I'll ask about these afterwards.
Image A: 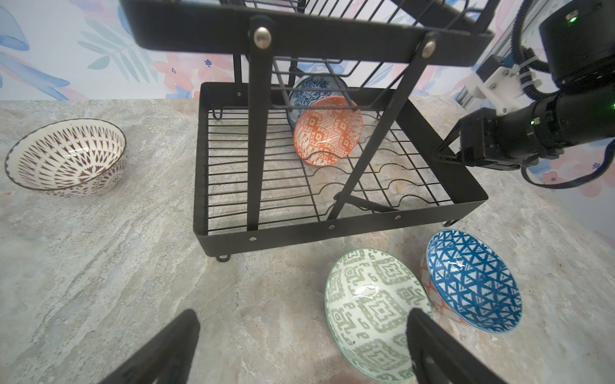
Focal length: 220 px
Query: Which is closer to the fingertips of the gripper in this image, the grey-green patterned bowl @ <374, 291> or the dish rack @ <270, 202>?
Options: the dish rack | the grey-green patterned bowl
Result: the grey-green patterned bowl
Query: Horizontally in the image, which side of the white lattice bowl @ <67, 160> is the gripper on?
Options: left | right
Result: right
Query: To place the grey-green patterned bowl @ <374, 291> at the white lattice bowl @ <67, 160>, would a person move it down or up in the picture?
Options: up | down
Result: up
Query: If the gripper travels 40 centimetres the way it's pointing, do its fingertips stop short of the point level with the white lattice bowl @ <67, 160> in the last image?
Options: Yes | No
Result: No
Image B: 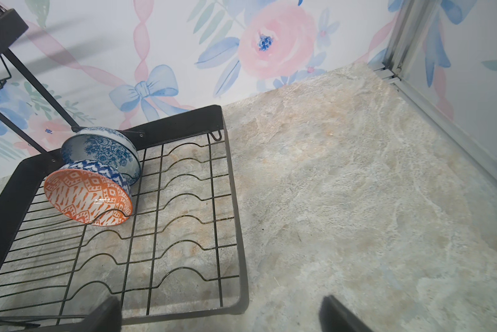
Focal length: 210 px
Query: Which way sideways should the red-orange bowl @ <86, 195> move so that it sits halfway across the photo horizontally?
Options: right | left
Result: right
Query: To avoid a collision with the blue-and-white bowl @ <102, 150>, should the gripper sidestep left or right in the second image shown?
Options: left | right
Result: right
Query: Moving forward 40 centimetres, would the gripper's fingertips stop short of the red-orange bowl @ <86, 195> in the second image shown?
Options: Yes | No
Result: No
